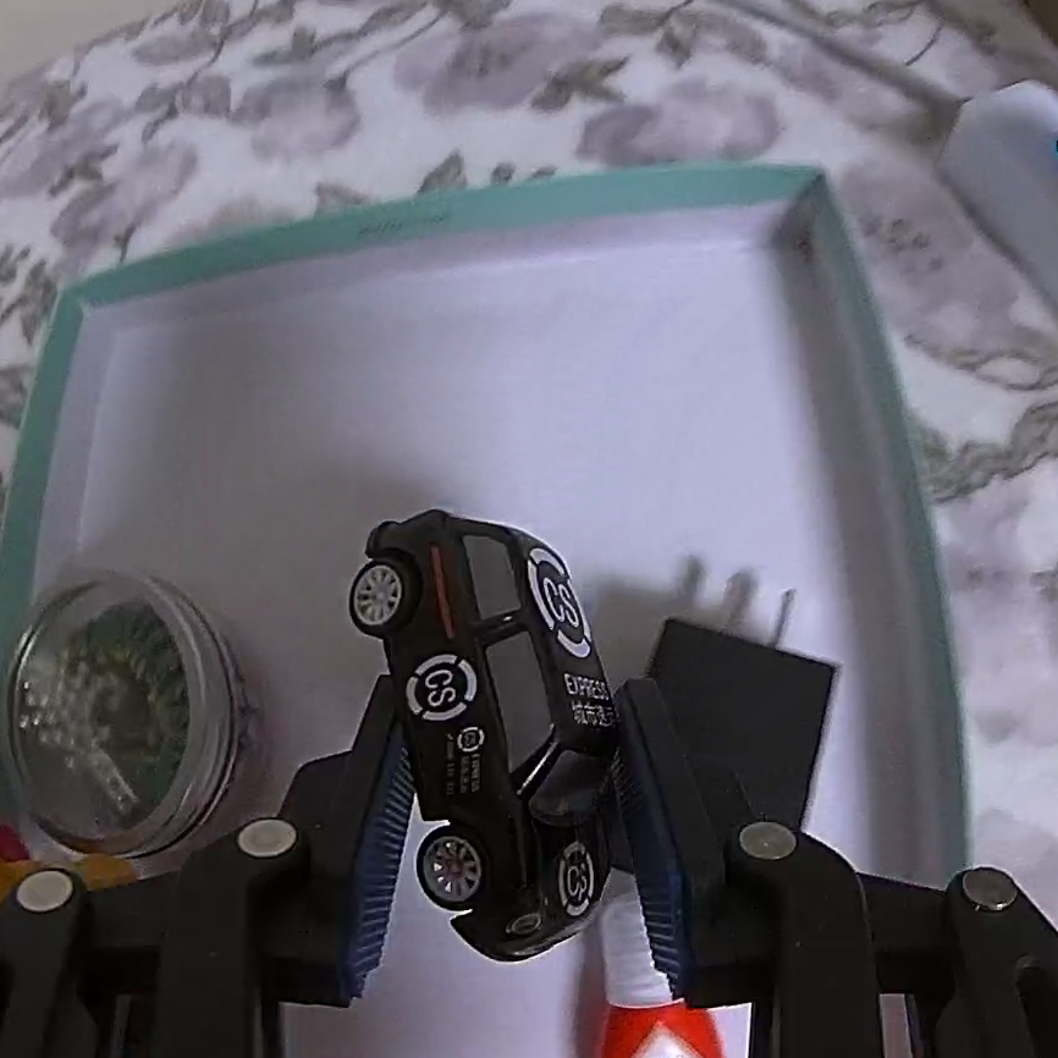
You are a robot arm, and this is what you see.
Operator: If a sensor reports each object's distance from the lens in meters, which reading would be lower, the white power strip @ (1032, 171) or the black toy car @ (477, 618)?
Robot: the black toy car
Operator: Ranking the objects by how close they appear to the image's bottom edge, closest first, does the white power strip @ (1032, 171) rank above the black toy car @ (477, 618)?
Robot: no
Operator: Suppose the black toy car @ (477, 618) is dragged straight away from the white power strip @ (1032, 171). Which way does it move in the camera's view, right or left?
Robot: left
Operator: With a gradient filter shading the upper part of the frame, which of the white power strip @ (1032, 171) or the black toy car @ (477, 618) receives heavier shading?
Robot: the white power strip
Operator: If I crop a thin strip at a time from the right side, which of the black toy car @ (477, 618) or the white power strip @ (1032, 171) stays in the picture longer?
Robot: the black toy car
